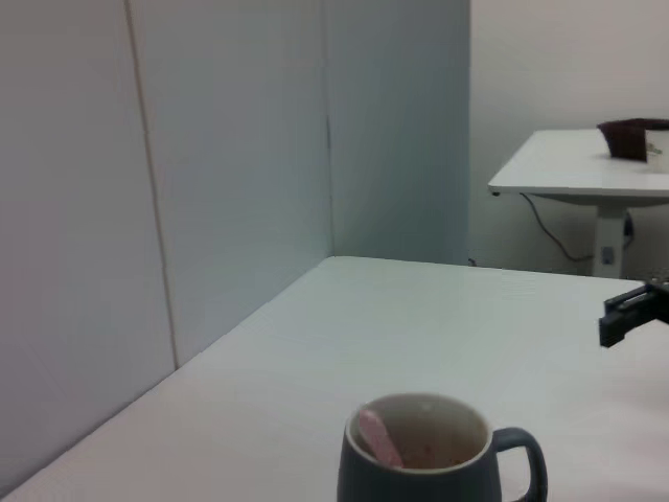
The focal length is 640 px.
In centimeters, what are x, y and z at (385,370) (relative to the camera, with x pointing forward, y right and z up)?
(59.1, 5.3, -10.9)

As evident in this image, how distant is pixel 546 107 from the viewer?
2.270 metres

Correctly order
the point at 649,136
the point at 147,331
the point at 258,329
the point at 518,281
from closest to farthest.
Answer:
the point at 147,331 < the point at 258,329 < the point at 518,281 < the point at 649,136

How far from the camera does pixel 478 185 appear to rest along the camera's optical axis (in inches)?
86.78

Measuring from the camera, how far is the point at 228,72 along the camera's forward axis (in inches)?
25.04

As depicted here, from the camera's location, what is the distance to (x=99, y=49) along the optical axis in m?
0.481

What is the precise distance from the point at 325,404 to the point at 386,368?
0.081 m

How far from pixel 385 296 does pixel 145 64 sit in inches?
15.28

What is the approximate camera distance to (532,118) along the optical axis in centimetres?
229.5

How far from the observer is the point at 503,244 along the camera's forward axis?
1.965 metres

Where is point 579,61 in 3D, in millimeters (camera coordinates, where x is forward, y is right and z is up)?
(2188, 857, 656)

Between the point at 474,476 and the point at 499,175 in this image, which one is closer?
the point at 474,476

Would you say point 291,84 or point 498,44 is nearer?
point 291,84

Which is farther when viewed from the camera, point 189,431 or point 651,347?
point 651,347

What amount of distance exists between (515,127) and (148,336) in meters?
2.017

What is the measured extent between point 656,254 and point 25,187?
2.011 m

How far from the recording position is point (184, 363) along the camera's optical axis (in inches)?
24.44

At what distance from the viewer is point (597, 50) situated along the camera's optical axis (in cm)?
215.9

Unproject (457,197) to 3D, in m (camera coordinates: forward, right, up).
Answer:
(1.164, 0.237, 0.103)

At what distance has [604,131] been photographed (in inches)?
71.07

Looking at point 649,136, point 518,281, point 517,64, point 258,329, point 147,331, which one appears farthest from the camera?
point 517,64

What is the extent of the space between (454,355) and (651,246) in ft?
5.474

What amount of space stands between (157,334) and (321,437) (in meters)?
0.186
